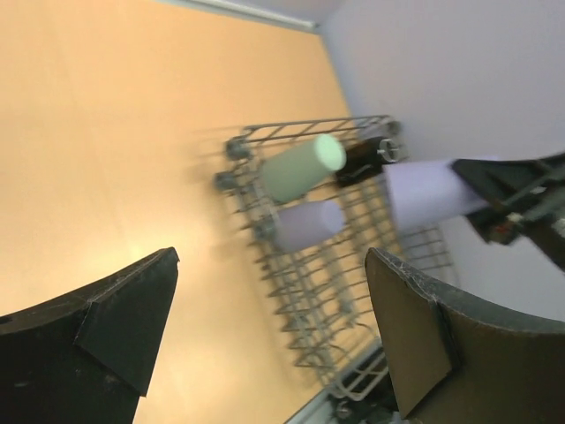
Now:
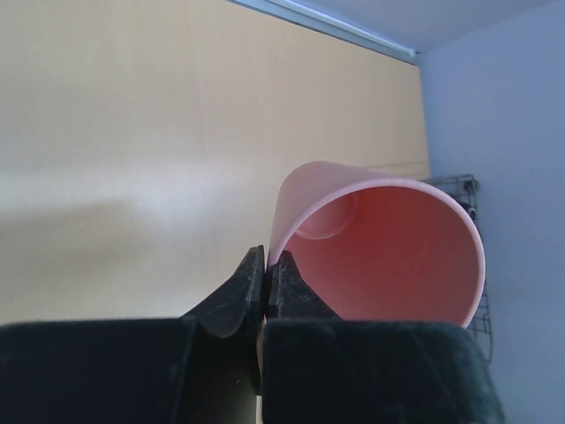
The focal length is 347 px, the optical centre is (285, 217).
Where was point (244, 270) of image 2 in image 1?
on the gripper
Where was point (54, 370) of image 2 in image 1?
on the gripper
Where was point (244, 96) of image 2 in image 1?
[123, 65]
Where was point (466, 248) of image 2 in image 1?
moved
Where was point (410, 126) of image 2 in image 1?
[322, 87]
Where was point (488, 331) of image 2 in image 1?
[452, 265]
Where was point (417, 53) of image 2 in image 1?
[316, 25]
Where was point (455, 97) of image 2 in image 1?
[359, 53]
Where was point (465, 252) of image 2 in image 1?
moved
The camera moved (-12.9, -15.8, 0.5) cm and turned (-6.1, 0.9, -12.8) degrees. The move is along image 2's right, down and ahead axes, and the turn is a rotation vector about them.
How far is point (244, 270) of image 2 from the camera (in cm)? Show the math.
Match in image 1: it moves with the camera, so can't triangulate
Depth by eye ≈ 11.3 cm
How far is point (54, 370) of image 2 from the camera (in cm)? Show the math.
Match in image 1: it moves with the camera, so can't triangulate
Depth by eye ≈ 3.2 cm
